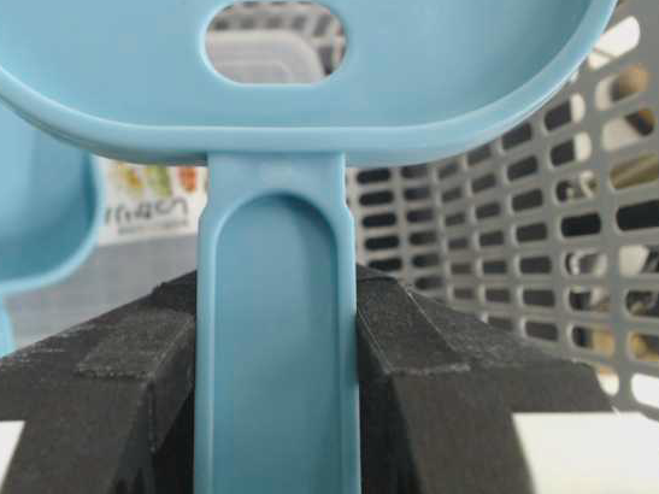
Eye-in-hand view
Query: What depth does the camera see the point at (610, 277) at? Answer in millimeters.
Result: 318 millimeters
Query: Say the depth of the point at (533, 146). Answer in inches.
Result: 14.3 inches
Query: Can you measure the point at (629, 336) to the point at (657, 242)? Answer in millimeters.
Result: 44 millimeters
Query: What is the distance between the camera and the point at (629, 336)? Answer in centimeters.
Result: 31.2 centimeters
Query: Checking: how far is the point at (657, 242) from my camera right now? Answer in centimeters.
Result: 28.9 centimeters
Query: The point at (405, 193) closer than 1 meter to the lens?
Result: Yes
